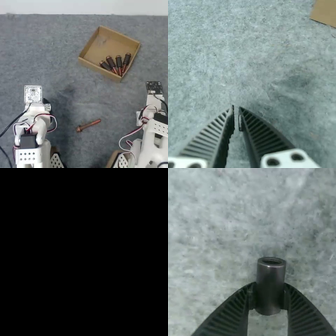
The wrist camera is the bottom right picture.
Q: How wide should I open the fingers to get around the dark metal sleeve at (270,270), in millimetres? A rough figure will do.
A: 18 mm
Q: Please, the length of the dark metal sleeve at (270,270), in millimetres? A rough figure will do.
A: 40 mm
